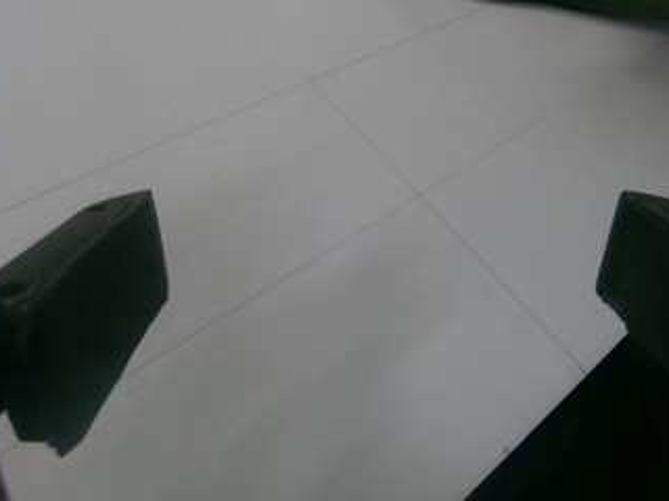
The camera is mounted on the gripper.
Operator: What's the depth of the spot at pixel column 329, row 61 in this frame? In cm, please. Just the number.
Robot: 26.2
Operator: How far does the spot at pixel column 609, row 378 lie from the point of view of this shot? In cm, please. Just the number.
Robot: 18.5
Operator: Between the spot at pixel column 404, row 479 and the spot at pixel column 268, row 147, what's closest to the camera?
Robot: spot at pixel column 404, row 479
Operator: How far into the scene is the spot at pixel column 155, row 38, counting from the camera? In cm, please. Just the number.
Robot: 25.8
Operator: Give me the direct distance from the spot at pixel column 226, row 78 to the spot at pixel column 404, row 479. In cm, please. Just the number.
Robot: 21.3
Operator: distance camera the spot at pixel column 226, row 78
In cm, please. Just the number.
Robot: 24.9
